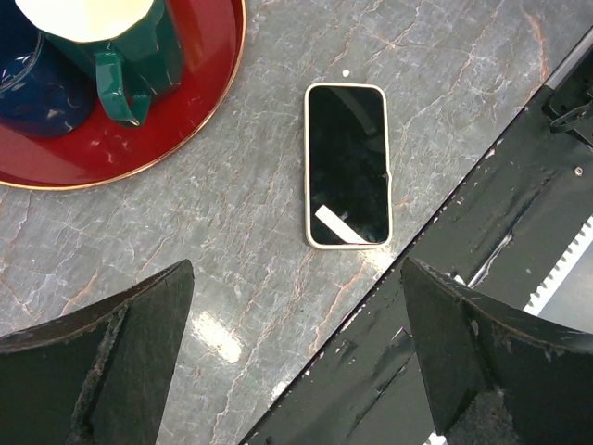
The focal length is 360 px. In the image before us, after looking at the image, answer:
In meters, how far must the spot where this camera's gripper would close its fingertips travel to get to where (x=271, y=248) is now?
0.169

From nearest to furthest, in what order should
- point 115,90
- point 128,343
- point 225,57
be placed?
point 128,343 → point 115,90 → point 225,57

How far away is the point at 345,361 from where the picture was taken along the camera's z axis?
308mm

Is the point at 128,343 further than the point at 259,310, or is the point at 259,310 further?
the point at 259,310

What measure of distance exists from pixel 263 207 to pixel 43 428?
0.854 ft

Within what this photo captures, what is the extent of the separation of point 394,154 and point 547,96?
173 millimetres

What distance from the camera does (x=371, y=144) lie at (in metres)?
0.326

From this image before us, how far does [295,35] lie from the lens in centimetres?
34.6

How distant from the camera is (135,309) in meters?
0.099

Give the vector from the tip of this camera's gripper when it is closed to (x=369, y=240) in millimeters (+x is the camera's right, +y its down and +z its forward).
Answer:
(60, -4, 165)

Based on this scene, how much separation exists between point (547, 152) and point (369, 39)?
0.205m

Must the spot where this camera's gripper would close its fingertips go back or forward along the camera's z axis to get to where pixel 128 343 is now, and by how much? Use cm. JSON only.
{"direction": "back", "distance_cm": 5.5}

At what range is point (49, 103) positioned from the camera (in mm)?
266

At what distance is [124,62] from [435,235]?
280 mm

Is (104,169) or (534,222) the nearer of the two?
(104,169)

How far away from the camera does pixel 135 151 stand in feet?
1.032

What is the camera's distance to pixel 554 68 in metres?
0.365

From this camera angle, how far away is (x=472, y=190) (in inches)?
13.33

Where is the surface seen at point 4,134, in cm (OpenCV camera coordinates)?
(-25.1, -7.5, 30.3)

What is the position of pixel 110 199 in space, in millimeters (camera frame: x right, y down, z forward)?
(-165, -21, 311)

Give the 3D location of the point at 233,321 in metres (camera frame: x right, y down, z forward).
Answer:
(-0.057, 0.082, 0.306)

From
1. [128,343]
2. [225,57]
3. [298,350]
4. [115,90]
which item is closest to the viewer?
[128,343]

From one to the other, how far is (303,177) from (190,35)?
169mm

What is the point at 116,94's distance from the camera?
0.727ft

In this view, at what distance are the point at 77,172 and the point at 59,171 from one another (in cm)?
1.5

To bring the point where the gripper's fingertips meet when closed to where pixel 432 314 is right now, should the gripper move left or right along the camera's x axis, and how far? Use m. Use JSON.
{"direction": "right", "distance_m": 0.043}
